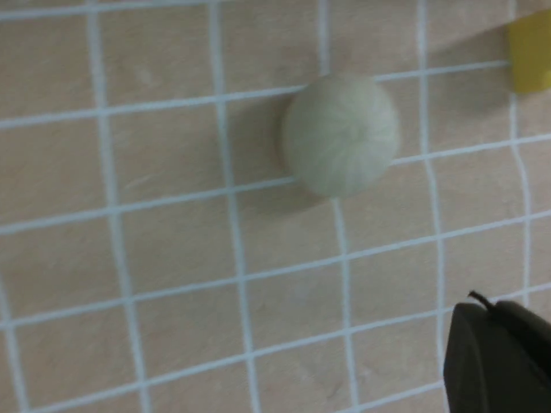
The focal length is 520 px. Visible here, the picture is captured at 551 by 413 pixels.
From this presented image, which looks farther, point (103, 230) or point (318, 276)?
point (318, 276)

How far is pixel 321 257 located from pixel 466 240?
0.08 m

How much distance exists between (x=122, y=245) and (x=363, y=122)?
0.382 ft

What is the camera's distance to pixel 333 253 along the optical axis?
0.25 meters

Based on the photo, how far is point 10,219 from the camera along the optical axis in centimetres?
21.4

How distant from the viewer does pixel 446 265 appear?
25.9 cm

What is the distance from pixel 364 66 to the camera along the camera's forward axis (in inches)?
9.45

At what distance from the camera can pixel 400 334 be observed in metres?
0.26

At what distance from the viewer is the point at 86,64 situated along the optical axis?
0.705 ft

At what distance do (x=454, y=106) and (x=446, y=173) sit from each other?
0.107ft

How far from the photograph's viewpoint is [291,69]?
0.23 metres

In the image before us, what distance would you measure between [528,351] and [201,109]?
168 millimetres

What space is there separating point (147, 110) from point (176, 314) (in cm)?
9.1

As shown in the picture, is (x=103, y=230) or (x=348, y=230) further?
(x=348, y=230)

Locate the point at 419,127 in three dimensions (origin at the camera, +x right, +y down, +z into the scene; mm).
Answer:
(69, -38, 249)

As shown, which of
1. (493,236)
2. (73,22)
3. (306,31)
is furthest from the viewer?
(493,236)

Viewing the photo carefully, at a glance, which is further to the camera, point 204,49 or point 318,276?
point 318,276

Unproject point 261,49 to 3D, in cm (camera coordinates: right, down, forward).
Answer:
(-0.6, -6.9, 22.9)

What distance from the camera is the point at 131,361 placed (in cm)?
23.2

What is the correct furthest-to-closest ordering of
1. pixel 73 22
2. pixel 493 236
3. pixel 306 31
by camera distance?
pixel 493 236, pixel 306 31, pixel 73 22

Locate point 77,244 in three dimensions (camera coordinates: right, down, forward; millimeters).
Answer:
(-83, 16, 221)

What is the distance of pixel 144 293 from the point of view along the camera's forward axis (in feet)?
0.75

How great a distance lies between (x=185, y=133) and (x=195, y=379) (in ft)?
0.37
